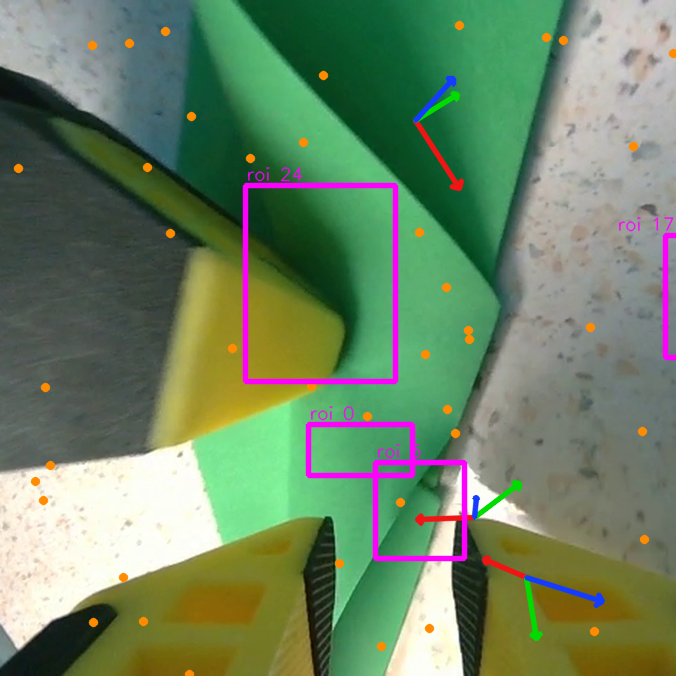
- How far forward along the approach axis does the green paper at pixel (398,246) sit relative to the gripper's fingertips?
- 3.2cm
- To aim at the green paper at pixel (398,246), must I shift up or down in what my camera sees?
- up
